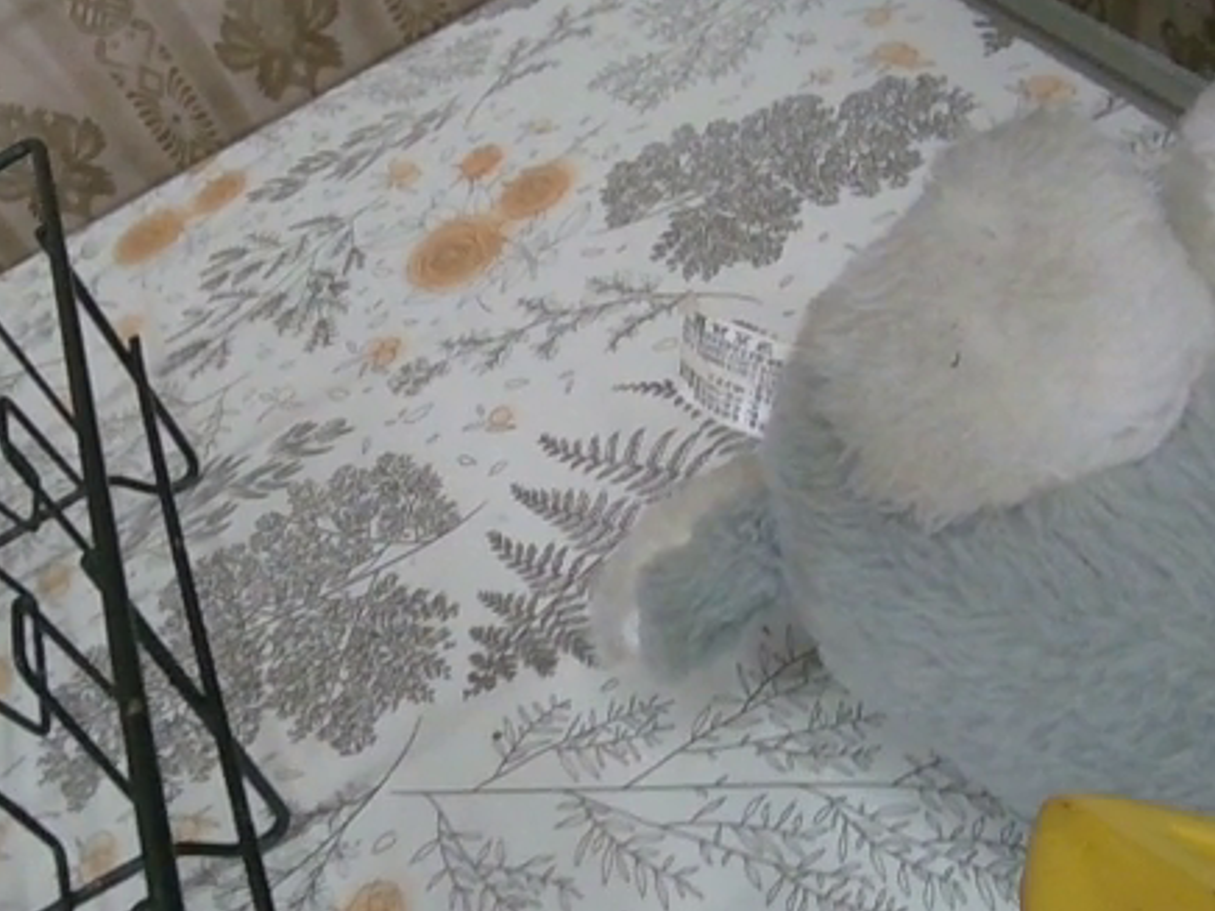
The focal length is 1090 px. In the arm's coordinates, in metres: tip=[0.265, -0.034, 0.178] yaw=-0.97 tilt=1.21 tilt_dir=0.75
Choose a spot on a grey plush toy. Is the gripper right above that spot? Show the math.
Grey plush toy: pixel (1079, 497)
Spot straight below the gripper: below the image
Offset right in the image ≈ 0.072 m
Offset up in the image ≈ 0.067 m
Image right, in the arm's axes = (cos(yaw), sin(yaw)) = (cos(-0.97), sin(-0.97)) = (0.565, -0.825)
Image up, in the arm's axes = (-sin(yaw), cos(yaw)) = (0.825, 0.565)
Move = offset right · image right + offset up · image up = 0.072 · (0.565, -0.825) + 0.067 · (0.825, 0.565) = (0.096, -0.022) m
Target = tip + move = (0.265, -0.034) + (0.096, -0.022) = (0.361, -0.056) m
Length of the move = √(0.096² + (-0.022)²) = 0.098 m
Lined up (within 0.02 m)? 0.098 ≥ 0.02, so no
